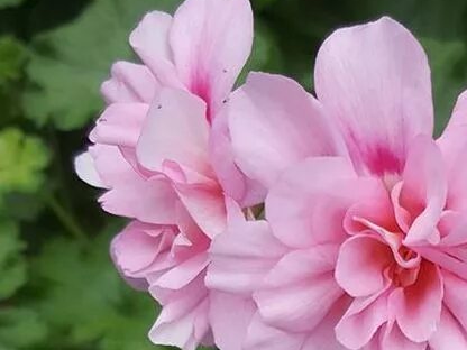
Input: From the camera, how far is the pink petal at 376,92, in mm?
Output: 208
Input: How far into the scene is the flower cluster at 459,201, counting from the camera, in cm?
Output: 20.7
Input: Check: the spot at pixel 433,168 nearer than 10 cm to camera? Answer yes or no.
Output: no
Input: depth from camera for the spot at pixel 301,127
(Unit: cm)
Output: 20.8
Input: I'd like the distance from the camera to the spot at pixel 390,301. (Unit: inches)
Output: 8.3
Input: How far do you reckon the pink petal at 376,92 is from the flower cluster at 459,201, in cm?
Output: 1.8
